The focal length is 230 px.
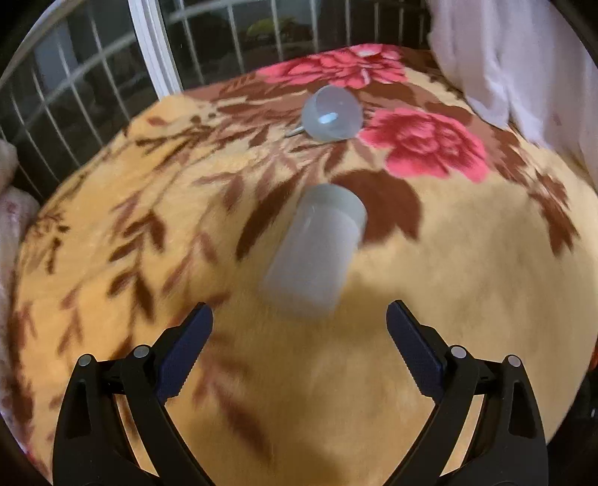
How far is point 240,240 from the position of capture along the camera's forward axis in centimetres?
17.8

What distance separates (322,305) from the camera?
0.419 feet

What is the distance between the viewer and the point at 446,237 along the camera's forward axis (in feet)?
0.55

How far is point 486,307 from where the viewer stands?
0.12 meters

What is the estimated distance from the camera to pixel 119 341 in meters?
0.13

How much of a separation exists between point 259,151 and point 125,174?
0.680 feet

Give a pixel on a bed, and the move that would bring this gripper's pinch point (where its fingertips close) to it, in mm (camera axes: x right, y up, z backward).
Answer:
[430,299], offset (90, -4, -8)

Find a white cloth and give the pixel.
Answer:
(523, 67)

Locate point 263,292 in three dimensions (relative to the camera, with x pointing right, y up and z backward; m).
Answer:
(-0.026, -0.034, -0.157)

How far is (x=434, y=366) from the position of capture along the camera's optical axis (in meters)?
0.06

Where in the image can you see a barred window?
(112, 75)

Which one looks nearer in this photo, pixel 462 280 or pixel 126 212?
pixel 462 280

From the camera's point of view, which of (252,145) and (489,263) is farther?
(252,145)

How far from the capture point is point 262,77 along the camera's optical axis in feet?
1.25

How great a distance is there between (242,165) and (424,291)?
0.20 metres

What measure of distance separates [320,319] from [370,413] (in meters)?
0.07

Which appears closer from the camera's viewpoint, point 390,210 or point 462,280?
point 462,280

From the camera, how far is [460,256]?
0.15m

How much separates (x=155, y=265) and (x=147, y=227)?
1.86 inches

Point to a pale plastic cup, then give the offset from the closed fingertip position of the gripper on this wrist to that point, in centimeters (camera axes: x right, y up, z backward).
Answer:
(318, 254), offset (1.0, 2.9, 0.0)

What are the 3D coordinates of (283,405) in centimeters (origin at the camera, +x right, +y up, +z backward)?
(-1.0, -9.1, -10.8)
